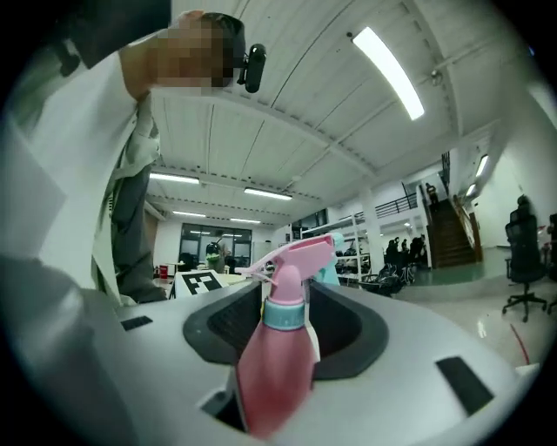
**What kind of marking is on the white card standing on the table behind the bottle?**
A blocky black-and-white pattern

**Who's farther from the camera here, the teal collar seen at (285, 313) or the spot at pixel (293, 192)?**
I'd go with the spot at pixel (293, 192).

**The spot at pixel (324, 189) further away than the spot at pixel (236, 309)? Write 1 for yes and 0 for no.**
1

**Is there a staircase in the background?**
Yes, there is a staircase on the right side of the room.

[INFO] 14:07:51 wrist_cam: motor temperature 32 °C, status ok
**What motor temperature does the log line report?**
32 °C

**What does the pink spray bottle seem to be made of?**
The spray bottle seems to be made of plastic.

